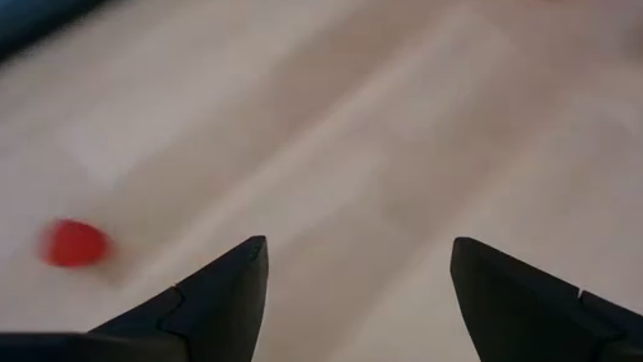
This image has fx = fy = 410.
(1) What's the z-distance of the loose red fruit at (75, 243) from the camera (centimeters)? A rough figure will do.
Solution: The depth is 19 centimeters.
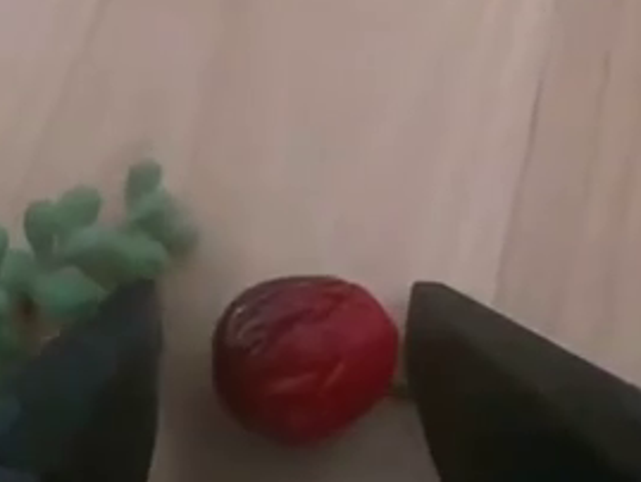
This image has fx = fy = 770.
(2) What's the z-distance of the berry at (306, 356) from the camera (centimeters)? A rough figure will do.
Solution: The depth is 9 centimeters.
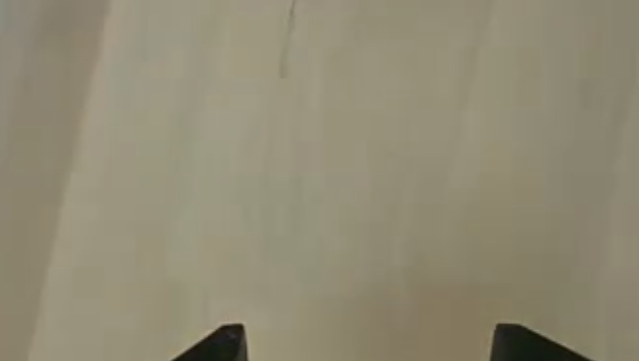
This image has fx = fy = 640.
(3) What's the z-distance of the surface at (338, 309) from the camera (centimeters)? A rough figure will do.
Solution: The depth is 22 centimeters.
